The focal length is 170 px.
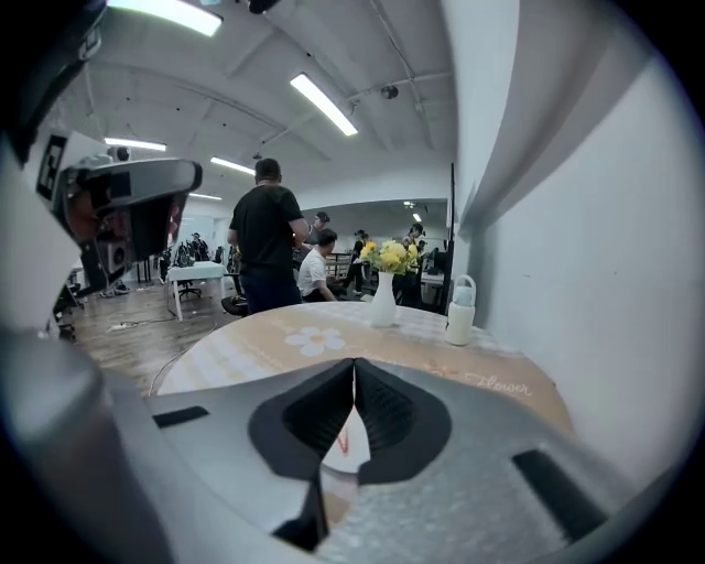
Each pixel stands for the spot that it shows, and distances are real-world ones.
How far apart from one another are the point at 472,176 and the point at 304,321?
1.490m

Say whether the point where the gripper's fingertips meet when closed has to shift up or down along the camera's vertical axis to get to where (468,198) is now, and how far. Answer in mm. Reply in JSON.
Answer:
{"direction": "up", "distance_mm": 752}

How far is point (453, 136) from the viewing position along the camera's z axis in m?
1.944

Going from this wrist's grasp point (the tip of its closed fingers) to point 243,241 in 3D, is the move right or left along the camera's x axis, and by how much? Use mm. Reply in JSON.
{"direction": "left", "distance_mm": 695}

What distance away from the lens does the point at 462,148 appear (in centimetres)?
143.9

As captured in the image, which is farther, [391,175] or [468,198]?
[391,175]

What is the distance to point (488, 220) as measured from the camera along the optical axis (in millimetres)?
1120

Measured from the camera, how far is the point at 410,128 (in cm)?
218.4

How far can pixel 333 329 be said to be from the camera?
57.2cm

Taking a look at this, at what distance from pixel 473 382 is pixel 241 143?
17.923 feet

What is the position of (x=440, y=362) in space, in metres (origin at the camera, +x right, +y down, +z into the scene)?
(0.227, 0.223, 0.385)

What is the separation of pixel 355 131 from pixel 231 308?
280.0 cm

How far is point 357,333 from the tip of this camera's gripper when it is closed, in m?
0.474

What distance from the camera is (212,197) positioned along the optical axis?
4.782m

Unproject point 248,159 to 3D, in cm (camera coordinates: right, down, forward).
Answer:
(-310.8, -351.6, 376.2)

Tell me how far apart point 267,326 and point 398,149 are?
3802mm

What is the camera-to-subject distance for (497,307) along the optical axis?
2.686ft

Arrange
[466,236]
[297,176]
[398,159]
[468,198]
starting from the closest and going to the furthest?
[468,198], [466,236], [398,159], [297,176]

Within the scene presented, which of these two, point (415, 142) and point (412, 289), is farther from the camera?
point (415, 142)

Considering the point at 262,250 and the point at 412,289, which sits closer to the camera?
the point at 262,250

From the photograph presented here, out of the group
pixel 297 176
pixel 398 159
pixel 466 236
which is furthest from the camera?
pixel 297 176

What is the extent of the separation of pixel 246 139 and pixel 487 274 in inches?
204.77

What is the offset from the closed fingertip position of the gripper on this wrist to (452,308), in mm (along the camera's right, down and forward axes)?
(317, 43, 374)

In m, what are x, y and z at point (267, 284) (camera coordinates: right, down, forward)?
(-0.535, 0.035, 0.952)

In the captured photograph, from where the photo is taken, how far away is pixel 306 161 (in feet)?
12.866

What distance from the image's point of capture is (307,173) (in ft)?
13.214

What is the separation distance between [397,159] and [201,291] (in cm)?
523.3
